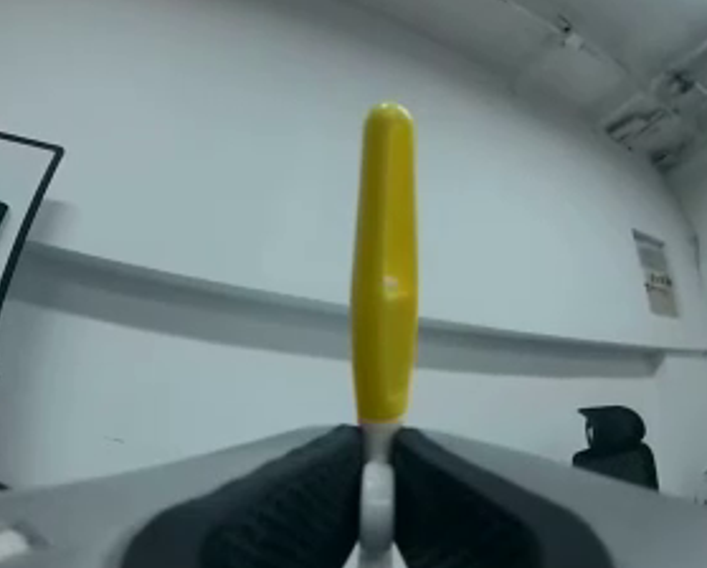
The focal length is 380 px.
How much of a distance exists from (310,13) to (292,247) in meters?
1.291

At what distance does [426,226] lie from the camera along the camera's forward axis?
4.997 ft

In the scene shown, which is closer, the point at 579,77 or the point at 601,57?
the point at 601,57

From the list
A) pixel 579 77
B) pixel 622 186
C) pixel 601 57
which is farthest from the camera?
pixel 622 186

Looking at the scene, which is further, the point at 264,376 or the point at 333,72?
the point at 333,72

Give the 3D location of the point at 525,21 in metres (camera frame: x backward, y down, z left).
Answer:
(-1.732, -1.483, -0.978)

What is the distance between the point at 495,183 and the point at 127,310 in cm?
166.4

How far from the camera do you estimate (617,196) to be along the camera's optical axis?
7.267 ft

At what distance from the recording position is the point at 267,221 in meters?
1.276

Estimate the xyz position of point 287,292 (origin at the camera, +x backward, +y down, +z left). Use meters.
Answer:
(-1.233, 0.030, 0.213)

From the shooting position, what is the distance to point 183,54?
4.353ft

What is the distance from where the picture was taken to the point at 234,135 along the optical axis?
131.5 cm

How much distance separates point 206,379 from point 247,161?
763 millimetres

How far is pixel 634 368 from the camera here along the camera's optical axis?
2.011 metres

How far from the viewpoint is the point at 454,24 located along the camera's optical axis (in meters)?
1.819

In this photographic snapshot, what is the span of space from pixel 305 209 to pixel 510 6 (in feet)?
5.432

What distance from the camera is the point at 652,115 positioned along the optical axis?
2200mm

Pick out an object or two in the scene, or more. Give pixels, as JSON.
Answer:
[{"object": "brush", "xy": [378, 259]}]
